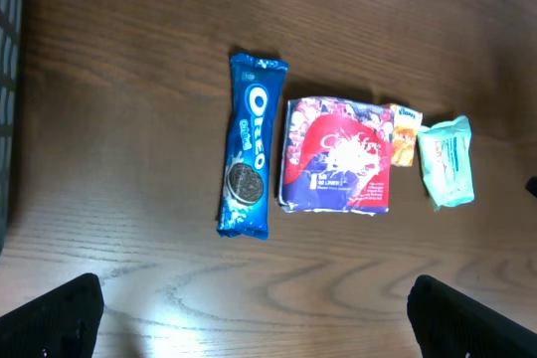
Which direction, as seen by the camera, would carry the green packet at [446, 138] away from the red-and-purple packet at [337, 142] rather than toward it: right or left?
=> right
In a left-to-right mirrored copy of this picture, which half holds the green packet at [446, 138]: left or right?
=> left
